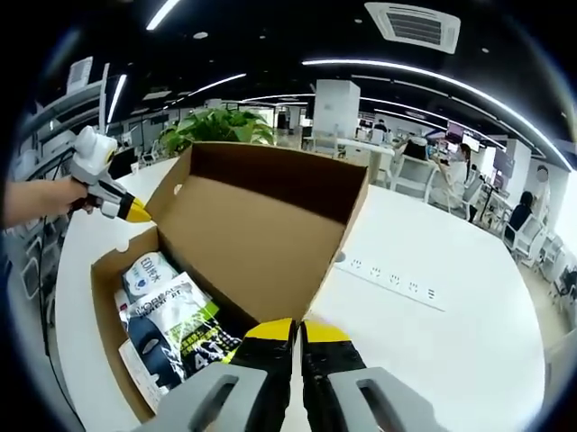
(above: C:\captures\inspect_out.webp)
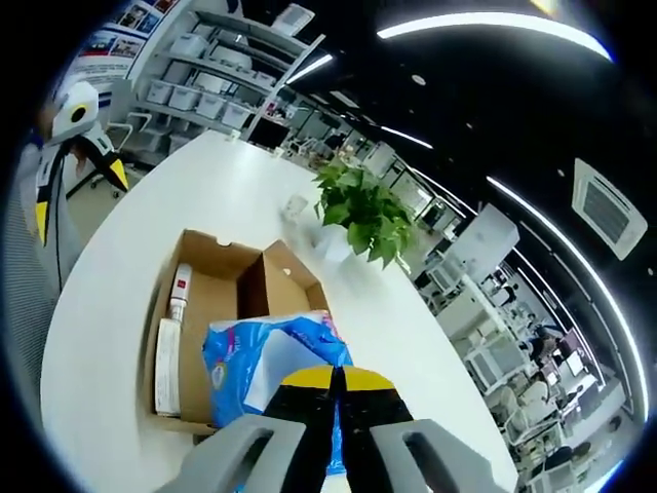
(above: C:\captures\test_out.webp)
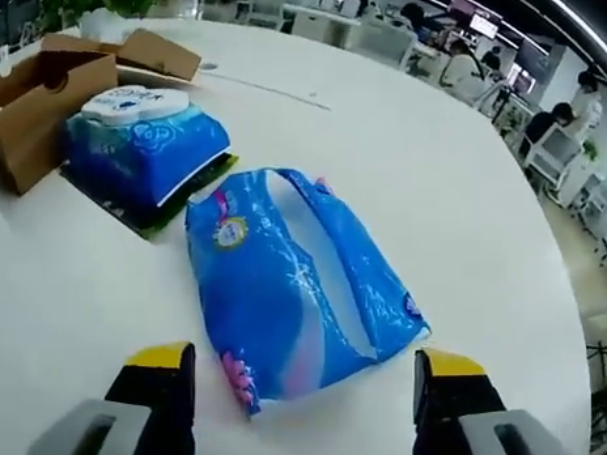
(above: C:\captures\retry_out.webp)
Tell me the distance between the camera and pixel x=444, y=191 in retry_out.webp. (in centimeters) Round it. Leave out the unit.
31
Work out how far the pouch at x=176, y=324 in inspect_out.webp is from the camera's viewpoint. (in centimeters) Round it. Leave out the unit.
16
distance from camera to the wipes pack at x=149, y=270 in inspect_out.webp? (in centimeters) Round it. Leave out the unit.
21
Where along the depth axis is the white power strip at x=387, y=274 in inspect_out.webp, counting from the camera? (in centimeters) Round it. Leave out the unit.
34
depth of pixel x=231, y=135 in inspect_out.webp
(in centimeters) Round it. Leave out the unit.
47
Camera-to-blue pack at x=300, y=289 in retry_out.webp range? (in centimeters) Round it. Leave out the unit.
11
